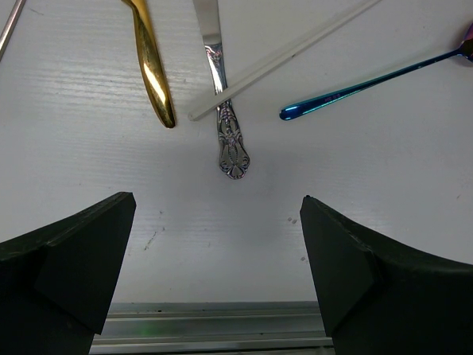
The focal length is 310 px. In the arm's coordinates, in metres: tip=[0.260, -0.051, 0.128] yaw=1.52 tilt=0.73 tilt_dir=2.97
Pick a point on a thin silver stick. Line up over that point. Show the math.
Thin silver stick: at (1, 44)
Going straight down, the gripper lands at: (206, 163)
Gap right in the image ≈ -0.154 m
Gap up in the image ≈ 0.093 m
Image right, in the arm's axes = (cos(yaw), sin(yaw)) = (cos(1.52), sin(1.52)) = (0.051, 0.999)
Image up, in the arm's axes = (-sin(yaw), cos(yaw)) = (-0.999, 0.051)
Move = gap right × image right + gap up × image up = -0.154 × (0.051, 0.999) + 0.093 × (-0.999, 0.051) = (-0.101, -0.149) m
Goal = tip + move = (0.260, -0.051) + (-0.101, -0.149) = (0.159, -0.200) m
Length of the move = √((-0.101)² + (-0.149)²) = 0.180 m
Already lined up (within 0.02 m)? 0.180 ≥ 0.02, so no
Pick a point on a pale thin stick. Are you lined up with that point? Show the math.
Pale thin stick: at (308, 40)
Going straight down, the gripper lands at: (206, 163)
Gap right in the image ≈ 0.084 m
Gap up in the image ≈ 0.103 m
Image right, in the arm's axes = (cos(yaw), sin(yaw)) = (cos(1.52), sin(1.52)) = (0.051, 0.999)
Image up, in the arm's axes = (-sin(yaw), cos(yaw)) = (-0.999, 0.051)
Move = gap right × image right + gap up × image up = 0.084 × (0.051, 0.999) + 0.103 × (-0.999, 0.051) = (-0.099, 0.089) m
Goal = tip + move = (0.260, -0.051) + (-0.099, 0.089) = (0.161, 0.038) m
Length of the move = √((-0.099)² + 0.089²) = 0.133 m
Lined up (within 0.02 m)? 0.133 ≥ 0.02, so no
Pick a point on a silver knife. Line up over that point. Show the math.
Silver knife: at (218, 70)
Going straight down, the gripper lands at: (206, 163)
Gap right in the image ≈ 0.010 m
Gap up in the image ≈ 0.078 m
Image right, in the arm's axes = (cos(yaw), sin(yaw)) = (cos(1.52), sin(1.52)) = (0.051, 0.999)
Image up, in the arm's axes = (-sin(yaw), cos(yaw)) = (-0.999, 0.051)
Move = gap right × image right + gap up × image up = 0.010 × (0.051, 0.999) + 0.078 × (-0.999, 0.051) = (-0.077, 0.014) m
Goal = tip + move = (0.260, -0.051) + (-0.077, 0.014) = (0.183, -0.037) m
Length of the move = √((-0.077)² + 0.014²) = 0.078 m
Already lined up (within 0.02 m)? 0.078 ≥ 0.02, so no
